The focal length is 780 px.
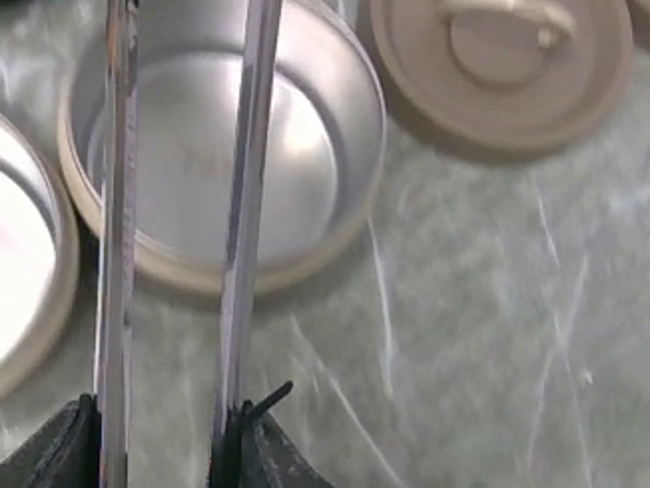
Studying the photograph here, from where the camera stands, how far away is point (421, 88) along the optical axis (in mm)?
340

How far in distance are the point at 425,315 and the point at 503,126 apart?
0.281 ft

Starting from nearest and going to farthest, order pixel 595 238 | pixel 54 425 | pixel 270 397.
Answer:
pixel 54 425 < pixel 270 397 < pixel 595 238

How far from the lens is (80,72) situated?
26.6 centimetres

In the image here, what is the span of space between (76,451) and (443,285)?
0.780 ft

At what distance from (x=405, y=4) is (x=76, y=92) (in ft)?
0.507

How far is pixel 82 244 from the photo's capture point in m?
0.284

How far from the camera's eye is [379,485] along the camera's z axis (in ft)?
0.979

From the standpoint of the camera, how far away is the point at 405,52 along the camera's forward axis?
0.344m

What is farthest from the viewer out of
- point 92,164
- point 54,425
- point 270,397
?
point 270,397

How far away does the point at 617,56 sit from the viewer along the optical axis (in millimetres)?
363

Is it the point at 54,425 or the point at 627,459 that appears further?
the point at 627,459

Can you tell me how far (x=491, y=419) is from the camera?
1.043 feet

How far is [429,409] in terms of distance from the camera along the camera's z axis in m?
0.313

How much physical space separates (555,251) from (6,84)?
0.238 m

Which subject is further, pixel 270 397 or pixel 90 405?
pixel 270 397

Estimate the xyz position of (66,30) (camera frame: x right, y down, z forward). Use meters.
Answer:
(-0.108, -0.089, 0.324)

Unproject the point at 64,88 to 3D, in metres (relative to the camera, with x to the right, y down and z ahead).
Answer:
(-0.088, -0.053, 0.260)

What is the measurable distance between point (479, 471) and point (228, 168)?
0.508ft

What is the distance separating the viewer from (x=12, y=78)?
31.2cm

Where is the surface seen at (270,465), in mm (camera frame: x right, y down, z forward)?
(-8, 30, 106)

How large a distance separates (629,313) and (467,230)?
0.251 feet
